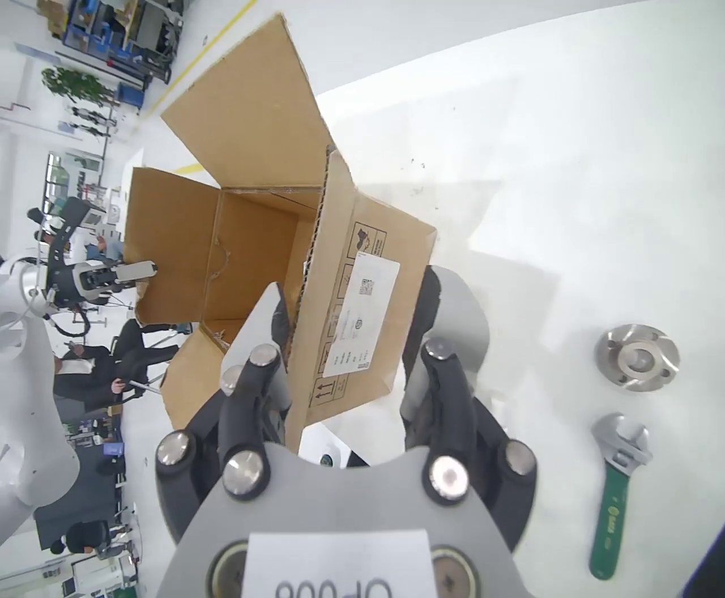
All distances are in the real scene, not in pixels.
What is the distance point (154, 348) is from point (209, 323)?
2.222 metres

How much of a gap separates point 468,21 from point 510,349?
131.9cm

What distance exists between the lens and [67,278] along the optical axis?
0.350m

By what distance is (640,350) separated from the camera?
19.9 cm

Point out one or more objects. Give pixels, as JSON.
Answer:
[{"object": "box", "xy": [408, 238]}]

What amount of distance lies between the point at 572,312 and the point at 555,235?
7.7 centimetres

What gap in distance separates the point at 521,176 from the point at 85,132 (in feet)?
24.249

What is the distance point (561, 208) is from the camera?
25.6 centimetres

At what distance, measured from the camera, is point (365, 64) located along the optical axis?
1.315m

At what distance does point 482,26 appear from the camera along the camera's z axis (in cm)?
92.4

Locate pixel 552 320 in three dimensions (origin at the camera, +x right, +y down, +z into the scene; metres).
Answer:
(0.196, 0.032, 0.256)

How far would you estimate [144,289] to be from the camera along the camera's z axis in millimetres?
388

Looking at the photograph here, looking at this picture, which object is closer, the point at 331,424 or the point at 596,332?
the point at 596,332

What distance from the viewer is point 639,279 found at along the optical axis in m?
0.212

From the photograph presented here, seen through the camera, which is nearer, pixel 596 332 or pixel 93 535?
pixel 596 332

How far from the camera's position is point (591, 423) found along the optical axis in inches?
8.98

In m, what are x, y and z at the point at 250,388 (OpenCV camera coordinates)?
(-0.029, 0.029, 0.077)

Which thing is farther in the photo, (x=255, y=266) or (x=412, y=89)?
(x=255, y=266)
